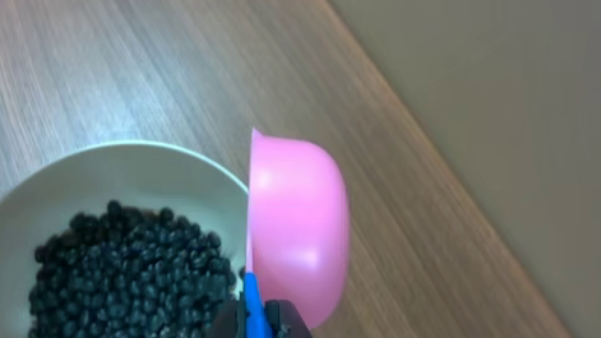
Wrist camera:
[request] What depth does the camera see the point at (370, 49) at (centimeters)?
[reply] I'd say 49 centimeters.
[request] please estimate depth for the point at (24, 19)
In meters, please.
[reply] The camera is 0.38 meters from the point at (24, 19).
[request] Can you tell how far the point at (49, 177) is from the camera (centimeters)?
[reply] Looks like 22 centimeters.
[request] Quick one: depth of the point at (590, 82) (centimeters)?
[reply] I'd say 32 centimeters.
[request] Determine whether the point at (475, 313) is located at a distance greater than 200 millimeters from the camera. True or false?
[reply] true
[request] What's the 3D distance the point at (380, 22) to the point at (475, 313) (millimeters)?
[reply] Estimated: 308 millimeters.
